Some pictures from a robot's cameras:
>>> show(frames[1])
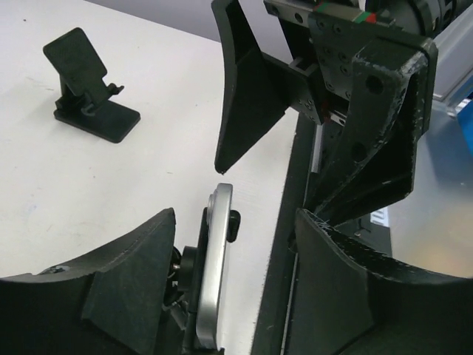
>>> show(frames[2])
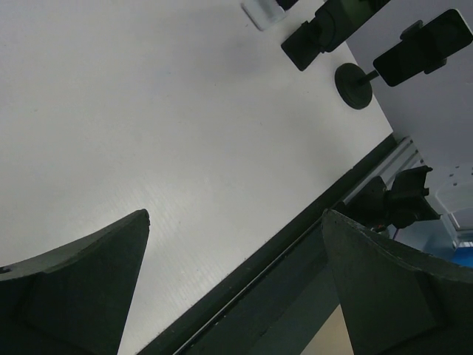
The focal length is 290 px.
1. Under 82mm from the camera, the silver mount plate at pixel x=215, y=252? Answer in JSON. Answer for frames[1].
{"answer": false}
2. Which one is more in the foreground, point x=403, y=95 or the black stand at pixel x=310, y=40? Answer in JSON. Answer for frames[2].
{"answer": "black stand at pixel x=310, y=40"}
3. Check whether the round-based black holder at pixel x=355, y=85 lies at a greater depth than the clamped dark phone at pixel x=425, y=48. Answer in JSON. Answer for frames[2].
{"answer": true}
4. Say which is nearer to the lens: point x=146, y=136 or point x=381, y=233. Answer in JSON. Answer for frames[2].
{"answer": "point x=146, y=136"}
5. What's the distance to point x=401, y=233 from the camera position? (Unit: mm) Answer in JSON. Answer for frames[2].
{"answer_mm": 642}
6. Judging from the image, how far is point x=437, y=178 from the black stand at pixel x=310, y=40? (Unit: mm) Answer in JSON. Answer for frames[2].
{"answer_mm": 356}
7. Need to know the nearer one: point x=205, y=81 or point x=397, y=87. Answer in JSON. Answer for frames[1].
{"answer": "point x=397, y=87"}
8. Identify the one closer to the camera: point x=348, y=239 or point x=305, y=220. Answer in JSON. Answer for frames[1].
{"answer": "point x=348, y=239"}
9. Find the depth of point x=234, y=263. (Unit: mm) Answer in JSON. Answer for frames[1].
{"answer_mm": 363}
